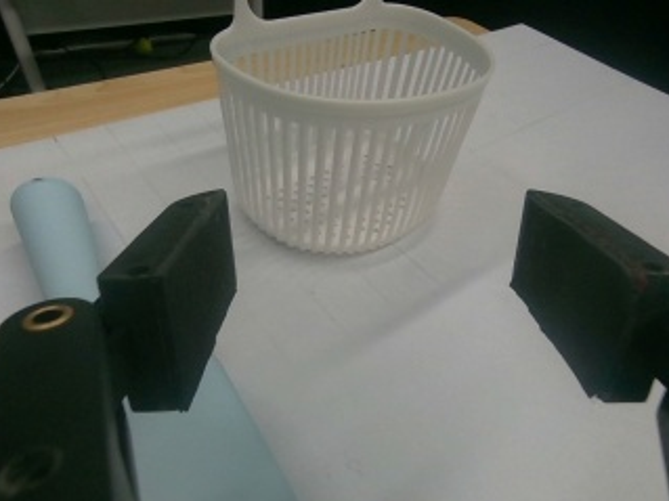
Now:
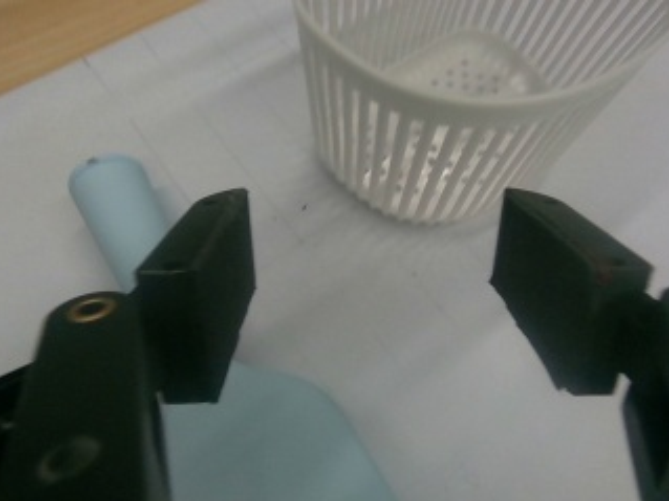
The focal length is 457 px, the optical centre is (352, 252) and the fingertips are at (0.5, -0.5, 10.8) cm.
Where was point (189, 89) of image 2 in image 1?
[138, 160]
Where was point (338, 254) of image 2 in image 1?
[246, 278]
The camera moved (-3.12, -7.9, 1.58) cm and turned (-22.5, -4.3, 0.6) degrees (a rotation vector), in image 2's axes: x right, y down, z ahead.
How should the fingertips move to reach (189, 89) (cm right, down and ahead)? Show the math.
Same point in image 1: (138, 160)
Lens distortion: small
With the camera's turn undone = (138, 160) rotated by (22.5, 4.3, -0.6) degrees = (144, -45)
Parallax in y = -45 - 89 = -134 px
Pixels from centre = -45 - 252 = -297 px
Depth = (focal length · move down - pixels from centre · move ahead) / parallax = (457 · (-7.9) - (-297) · 1.58) / (-134) = (-3610.3 - (-469.26)) / (-134) = -3141.04 / (-134) = 23.4 cm
Right of the camera = (x - centre x) · depth / focal length = (189 - 352) · 23.4 / 457 = -8.3 cm
Down from the camera = (y - centre y) · depth / focal length = (89 - 252) · 23.4 / 457 = -8.3 cm
From the fingertips = (right, down, depth) - fingertips = (-8.3, -8.3, 23.4) - (0.5, -0.5, 10.8) = (-8.8, -7.8, 12.6) cm
Would closing now pinch that exact spot? no
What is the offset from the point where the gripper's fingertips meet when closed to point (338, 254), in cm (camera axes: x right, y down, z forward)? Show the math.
Same point in image 1: (246, 278)
Lens distortion: small
With the camera's turn undone = (246, 278) rotated by (22.5, 4.3, -0.6) degrees = (276, 94)
Parallax in y = 94 - 254 = -160 px
Pixels from centre = 94 - 252 = -158 px
Depth = (focal length · move down - pixels from centre · move ahead) / parallax = (457 · (-7.9) - (-158) · 1.58) / (-160) = (-3610.3 - (-249.64)) / (-160) = -3360.66 / (-160) = 21.0 cm
Right of the camera = (x - centre x) · depth / focal length = (338 - 352) · 21.0 / 457 = -0.6 cm
Down from the camera = (y - centre y) · depth / focal length = (254 - 252) · 21.0 / 457 = 0.1 cm
From the fingertips = (right, down, depth) - fingertips = (-0.6, 0.1, 21.0) - (0.5, -0.5, 10.8) = (-1.1, 0.6, 10.2) cm
Would closing now pinch that exact spot? no
